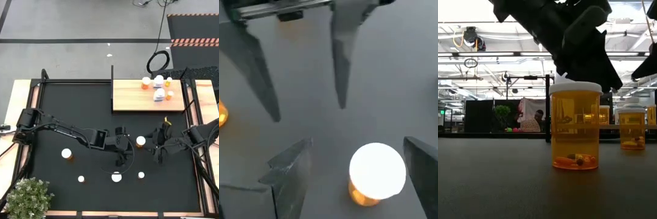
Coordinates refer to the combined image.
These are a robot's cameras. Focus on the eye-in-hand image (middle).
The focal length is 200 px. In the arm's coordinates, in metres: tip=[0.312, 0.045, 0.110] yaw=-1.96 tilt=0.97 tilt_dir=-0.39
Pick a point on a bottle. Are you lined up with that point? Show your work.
Bottle: at (377, 173)
Where the gripper would land if lowered vertically: (351, 176)
Offset right in the picture ≈ 0.021 m
Offset up in the picture ≈ 0.002 m
Picture right, in the arm's axes = (cos(yaw), sin(yaw)) = (cos(-1.96), sin(-1.96)) = (-0.379, -0.925)
Picture up, in the arm's axes = (-sin(yaw), cos(yaw)) = (0.925, -0.379)
Move = offset right × picture right + offset up × picture up = 0.021 × (-0.379, -0.925) + 0.002 × (0.925, -0.379) = (-0.006, -0.020) m
New position = tip + move = (0.312, 0.045) + (-0.006, -0.020) = (0.306, 0.025) m
Length of the move = √((-0.006)² + (-0.020)²) = 0.021 m
Lined up (within 0.02 m)? 0.021 ≥ 0.02, so no
